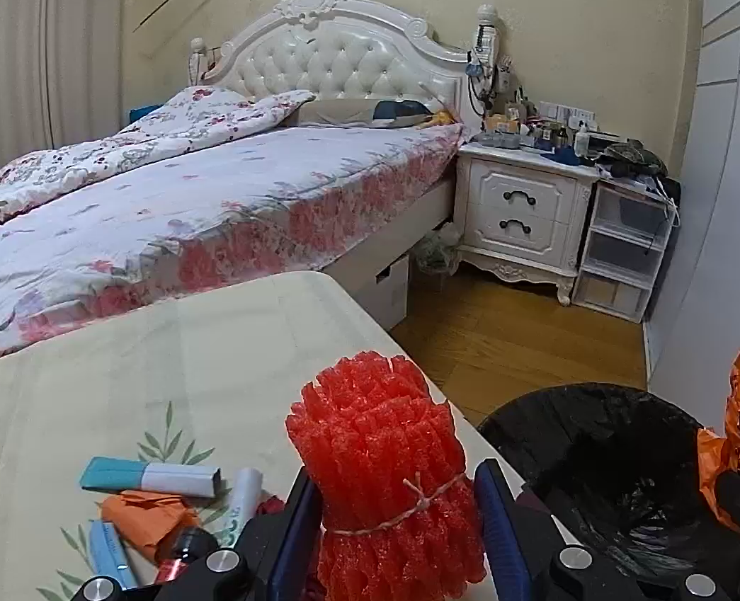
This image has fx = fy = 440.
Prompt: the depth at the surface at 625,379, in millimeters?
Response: 1231 mm

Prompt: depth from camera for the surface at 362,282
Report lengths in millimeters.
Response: 1197 mm

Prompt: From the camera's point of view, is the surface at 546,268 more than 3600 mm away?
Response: no

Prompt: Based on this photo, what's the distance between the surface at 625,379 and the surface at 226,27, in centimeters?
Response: 285.3 cm

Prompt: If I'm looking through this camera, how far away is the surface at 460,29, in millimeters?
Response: 1721 mm

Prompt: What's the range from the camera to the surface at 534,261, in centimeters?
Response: 162.3 cm

